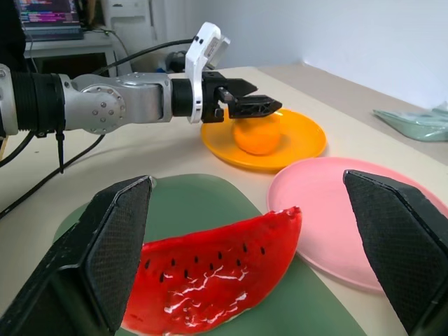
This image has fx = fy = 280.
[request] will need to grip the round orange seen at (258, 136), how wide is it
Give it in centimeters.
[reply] Around 7.0 cm, I'd say.
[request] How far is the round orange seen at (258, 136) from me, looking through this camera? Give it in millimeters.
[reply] Roughly 390 mm.
